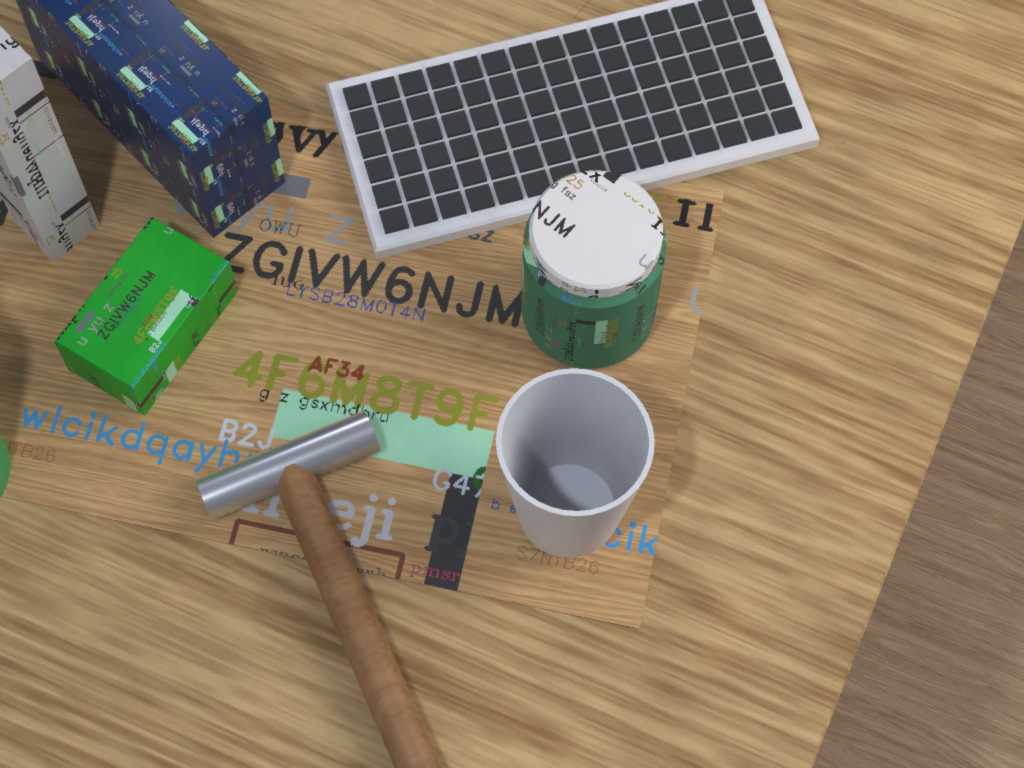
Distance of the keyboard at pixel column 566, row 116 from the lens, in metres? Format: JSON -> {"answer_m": 1.28}
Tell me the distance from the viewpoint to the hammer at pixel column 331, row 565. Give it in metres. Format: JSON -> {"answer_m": 1.15}
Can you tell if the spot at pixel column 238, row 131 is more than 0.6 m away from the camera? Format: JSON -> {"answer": true}
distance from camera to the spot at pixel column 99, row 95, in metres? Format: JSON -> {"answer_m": 1.24}
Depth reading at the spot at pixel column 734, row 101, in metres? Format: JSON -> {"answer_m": 1.29}
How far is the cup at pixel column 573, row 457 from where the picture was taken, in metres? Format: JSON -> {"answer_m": 1.19}
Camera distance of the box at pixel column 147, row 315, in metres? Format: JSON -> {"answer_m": 1.19}
